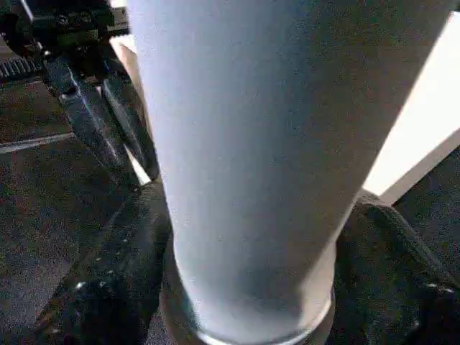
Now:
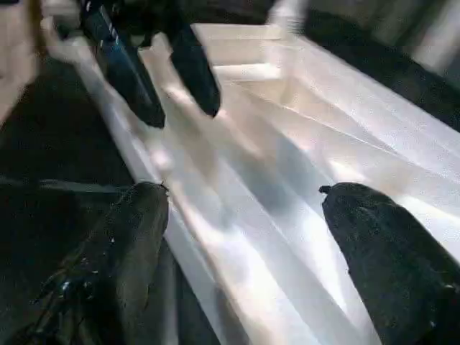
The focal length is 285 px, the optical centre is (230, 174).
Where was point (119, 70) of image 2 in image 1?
moved
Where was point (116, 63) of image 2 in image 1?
moved
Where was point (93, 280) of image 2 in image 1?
on the gripper
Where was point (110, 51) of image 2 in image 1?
moved
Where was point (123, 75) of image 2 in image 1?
moved
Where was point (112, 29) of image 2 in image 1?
moved
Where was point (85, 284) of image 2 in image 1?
on the gripper
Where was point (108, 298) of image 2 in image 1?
on the gripper
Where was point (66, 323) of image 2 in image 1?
on the gripper
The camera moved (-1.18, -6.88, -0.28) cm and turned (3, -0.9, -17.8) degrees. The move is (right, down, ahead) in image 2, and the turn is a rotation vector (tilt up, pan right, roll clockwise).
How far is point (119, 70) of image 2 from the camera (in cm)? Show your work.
Match in image 1: it moved, so can't triangulate
Depth ≈ 18.1 cm
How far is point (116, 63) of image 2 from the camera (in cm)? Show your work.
Match in image 1: it moved, so can't triangulate
Depth ≈ 18.0 cm
